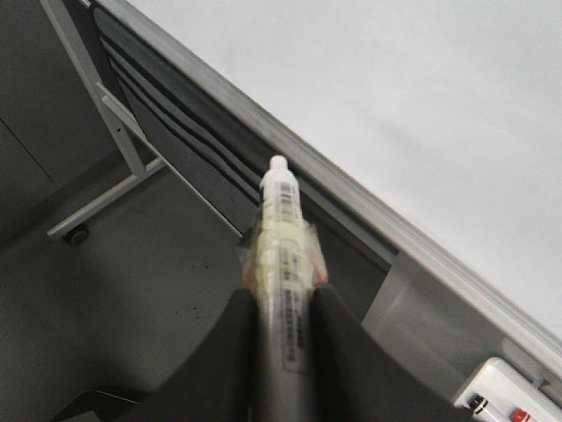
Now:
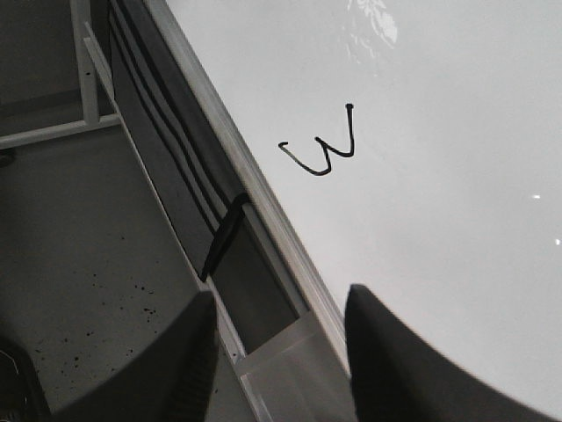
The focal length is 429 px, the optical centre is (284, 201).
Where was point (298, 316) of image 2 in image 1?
[389, 266]
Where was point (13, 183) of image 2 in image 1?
[96, 253]
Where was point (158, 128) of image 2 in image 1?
[191, 145]
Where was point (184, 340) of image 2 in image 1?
on the gripper
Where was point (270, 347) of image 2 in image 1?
[375, 310]
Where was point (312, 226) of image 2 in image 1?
[362, 161]
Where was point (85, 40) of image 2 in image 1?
[103, 99]
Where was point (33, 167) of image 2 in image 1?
[108, 233]
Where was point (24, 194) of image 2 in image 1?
[109, 260]
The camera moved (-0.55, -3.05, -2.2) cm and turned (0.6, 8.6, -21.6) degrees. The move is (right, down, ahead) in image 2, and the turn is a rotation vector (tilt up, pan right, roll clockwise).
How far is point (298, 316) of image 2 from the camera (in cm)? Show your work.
Same point in image 1: (389, 266)
Lens distortion: small
Without the rotation = (389, 266) rotated by (-0.6, -8.6, 21.6) degrees = (293, 291)
Shift in y = 291 − 316 = -25 px
Pixels from centre = 291 − 201 = 90 px
Depth = (focal length × move down − pixels from centre × move ahead) / shift = (429 × (-3.05) − 90 × (-2.2)) / (-25) = (-1308.45 − (-198)) / (-25) = -1110.45 / (-25) = 44.4 cm
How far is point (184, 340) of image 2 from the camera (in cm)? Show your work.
Same point in image 1: it moves with the camera, so can't triangulate
Depth by eye ≈ 8.5 cm
